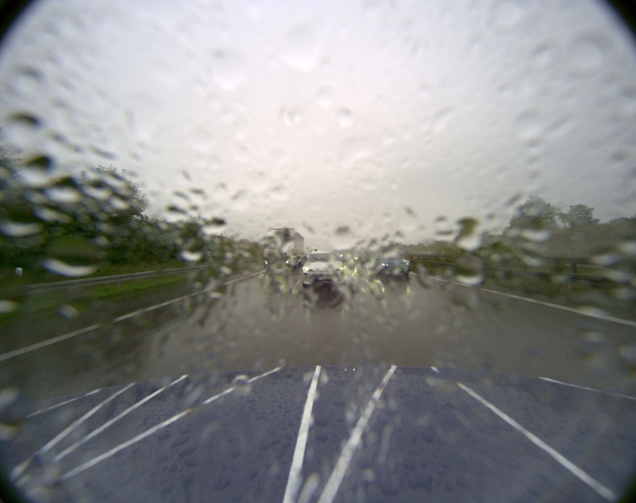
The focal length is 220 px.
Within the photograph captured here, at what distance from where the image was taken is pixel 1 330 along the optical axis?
613cm

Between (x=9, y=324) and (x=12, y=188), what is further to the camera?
(x=12, y=188)

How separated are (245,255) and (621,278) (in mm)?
38921

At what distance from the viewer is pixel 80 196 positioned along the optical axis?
13091mm

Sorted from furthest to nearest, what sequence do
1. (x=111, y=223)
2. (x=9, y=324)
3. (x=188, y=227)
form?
(x=188, y=227) > (x=111, y=223) > (x=9, y=324)

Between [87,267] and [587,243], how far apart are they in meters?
50.4

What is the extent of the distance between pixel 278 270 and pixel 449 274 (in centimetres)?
1295

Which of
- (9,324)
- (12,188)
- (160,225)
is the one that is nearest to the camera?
(9,324)

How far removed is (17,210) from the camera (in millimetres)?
9306

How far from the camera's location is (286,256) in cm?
1952

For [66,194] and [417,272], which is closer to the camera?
[66,194]

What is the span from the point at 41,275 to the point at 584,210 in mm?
86389

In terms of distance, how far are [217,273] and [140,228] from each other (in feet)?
20.1

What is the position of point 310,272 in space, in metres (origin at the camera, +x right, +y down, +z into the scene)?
(-0.35, 0.73, 8.94)

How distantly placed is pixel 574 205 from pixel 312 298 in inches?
3087

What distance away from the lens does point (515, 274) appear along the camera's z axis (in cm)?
822

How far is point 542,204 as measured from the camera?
54.2m

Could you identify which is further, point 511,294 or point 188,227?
point 188,227

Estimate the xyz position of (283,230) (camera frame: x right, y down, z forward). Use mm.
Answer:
(-3618, -2317, 22376)

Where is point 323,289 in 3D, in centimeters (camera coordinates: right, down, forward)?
(19, 151, 948)

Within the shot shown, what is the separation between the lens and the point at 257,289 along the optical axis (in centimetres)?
1030

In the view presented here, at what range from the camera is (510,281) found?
831 cm

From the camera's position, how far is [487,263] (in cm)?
1011
